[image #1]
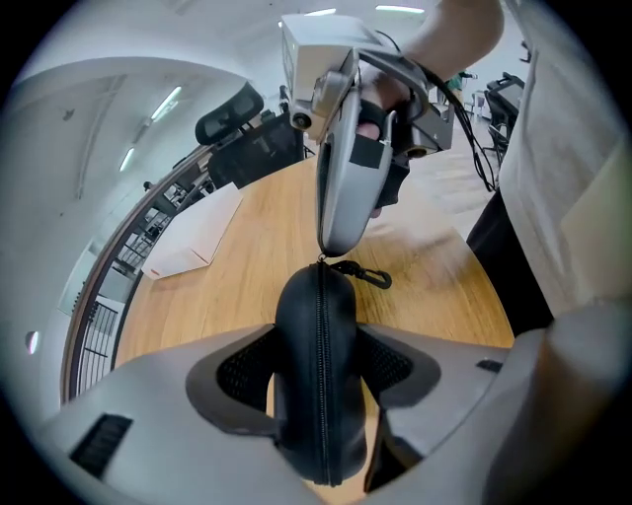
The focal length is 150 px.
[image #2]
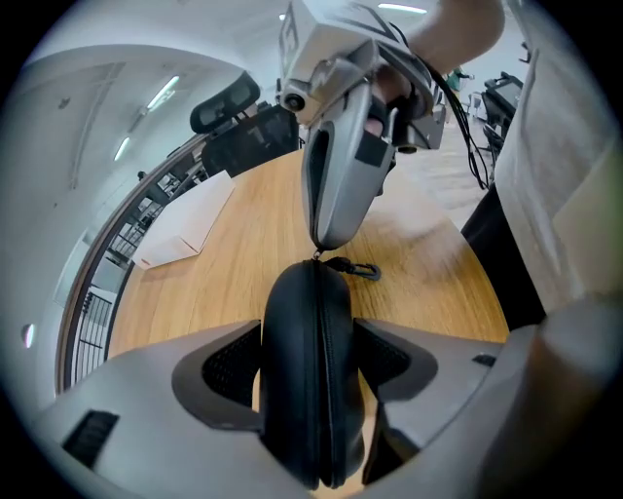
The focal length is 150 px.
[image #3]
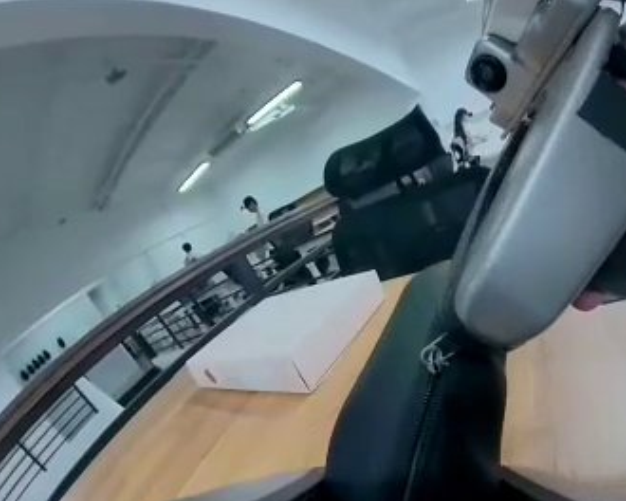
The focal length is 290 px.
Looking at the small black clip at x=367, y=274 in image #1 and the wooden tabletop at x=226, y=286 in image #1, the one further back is the wooden tabletop.
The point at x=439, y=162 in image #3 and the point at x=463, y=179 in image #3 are 7.4 centimeters apart.
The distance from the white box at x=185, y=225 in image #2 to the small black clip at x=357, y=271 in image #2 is 29.6 centimeters.
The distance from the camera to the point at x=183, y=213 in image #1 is 39.8 centimeters.
